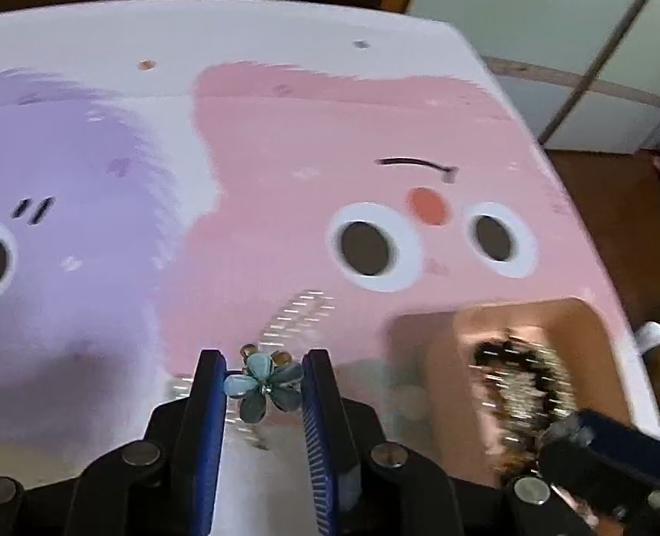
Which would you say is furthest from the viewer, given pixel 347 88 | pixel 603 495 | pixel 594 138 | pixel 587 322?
pixel 594 138

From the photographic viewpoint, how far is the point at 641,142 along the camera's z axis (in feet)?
5.750

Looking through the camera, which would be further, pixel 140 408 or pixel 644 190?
pixel 644 190

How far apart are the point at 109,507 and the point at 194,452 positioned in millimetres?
21

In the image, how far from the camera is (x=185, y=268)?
0.269 m

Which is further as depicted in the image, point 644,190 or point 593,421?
point 644,190

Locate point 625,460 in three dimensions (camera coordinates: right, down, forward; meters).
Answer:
(0.114, 0.072, 0.142)

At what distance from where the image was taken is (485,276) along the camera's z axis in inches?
13.09

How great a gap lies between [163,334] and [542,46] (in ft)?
4.164

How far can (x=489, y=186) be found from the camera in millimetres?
384

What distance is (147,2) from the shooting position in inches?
15.32

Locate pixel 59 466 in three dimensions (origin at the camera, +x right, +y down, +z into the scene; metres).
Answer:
(-0.132, 0.103, 0.195)

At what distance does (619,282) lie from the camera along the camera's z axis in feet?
4.599

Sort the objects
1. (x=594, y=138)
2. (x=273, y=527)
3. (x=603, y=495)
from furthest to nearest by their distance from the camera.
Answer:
1. (x=594, y=138)
2. (x=273, y=527)
3. (x=603, y=495)

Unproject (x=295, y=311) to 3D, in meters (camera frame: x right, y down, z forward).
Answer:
(-0.020, 0.026, 0.277)

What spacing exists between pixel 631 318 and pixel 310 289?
4.871ft

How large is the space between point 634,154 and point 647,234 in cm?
50.3

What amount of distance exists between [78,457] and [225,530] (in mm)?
83

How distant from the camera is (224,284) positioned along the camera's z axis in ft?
0.892

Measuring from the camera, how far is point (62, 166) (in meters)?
0.277

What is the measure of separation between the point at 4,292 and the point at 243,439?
0.531 ft

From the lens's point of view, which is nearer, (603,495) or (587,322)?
(603,495)

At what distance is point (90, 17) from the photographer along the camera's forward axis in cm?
35.9
